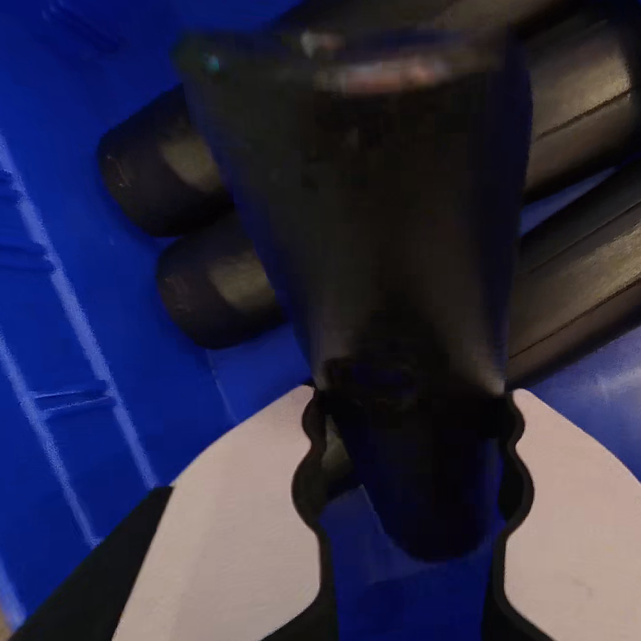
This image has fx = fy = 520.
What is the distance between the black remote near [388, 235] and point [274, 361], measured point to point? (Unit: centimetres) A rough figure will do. around 15 cm
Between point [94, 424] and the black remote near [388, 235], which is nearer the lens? the black remote near [388, 235]
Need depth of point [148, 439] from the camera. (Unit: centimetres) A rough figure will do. around 19 cm
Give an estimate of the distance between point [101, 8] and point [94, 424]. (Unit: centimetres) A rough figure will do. around 15 cm
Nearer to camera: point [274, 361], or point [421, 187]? point [421, 187]
